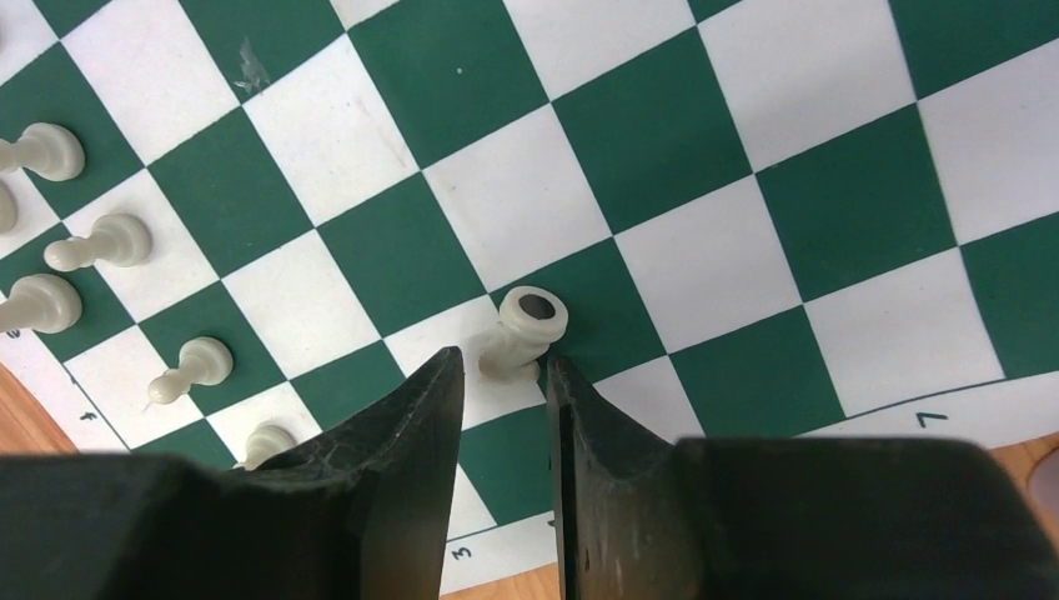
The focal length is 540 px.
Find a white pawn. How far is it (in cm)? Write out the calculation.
Position in the image: (45, 150)
Edges: (42, 123), (42, 176)
Size in the image = 176 - 123 = 53 px
Actual size ≈ 1.5 cm
Depth = focal length * actual size / size in the image = 540 * 1.5 / 53 = 15.3 cm
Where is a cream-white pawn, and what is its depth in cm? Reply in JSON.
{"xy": [115, 244], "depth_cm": 15.3}
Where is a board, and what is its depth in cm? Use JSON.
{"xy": [756, 169], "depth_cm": 12.9}
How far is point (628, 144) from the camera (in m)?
0.131
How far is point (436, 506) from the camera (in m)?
0.111
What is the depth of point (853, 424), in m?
0.148
